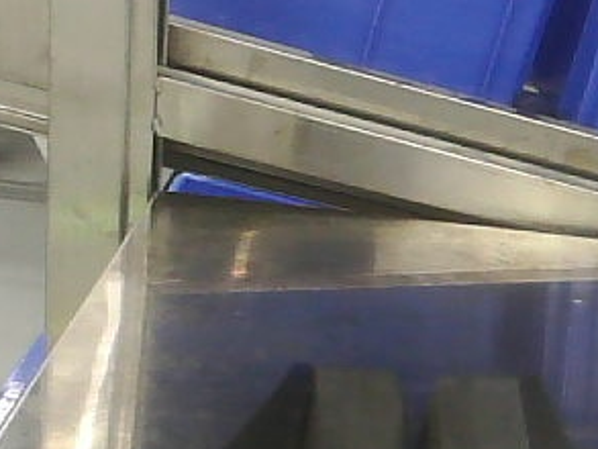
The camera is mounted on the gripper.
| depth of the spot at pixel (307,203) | 66.6 centimetres. |
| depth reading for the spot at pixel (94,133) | 64.3 centimetres. |
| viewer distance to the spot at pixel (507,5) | 75.8 centimetres. |
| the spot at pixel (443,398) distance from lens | 10.4 centimetres. |
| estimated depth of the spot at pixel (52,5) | 62.3 centimetres. |
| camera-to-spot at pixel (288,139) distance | 64.3 centimetres. |
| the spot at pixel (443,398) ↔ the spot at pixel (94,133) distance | 56.2 centimetres. |
